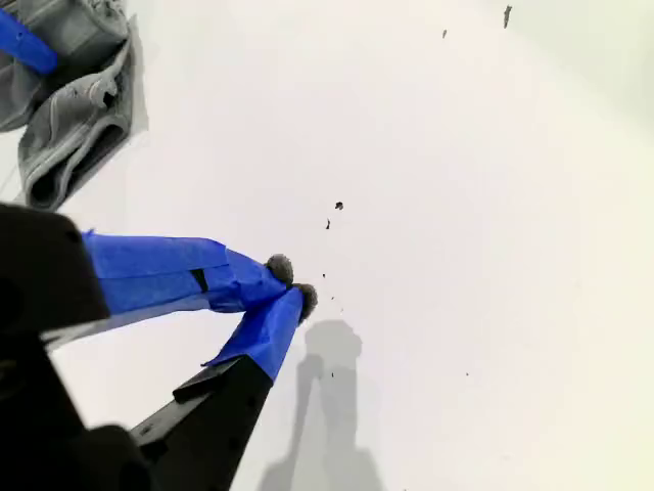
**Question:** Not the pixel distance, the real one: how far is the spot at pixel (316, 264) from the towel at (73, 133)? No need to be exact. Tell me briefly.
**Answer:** Straight line: 216 mm.

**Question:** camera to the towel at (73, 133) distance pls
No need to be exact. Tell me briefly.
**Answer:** Approximately 298 mm.

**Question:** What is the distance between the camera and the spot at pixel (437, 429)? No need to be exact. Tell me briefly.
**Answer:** 133 mm.

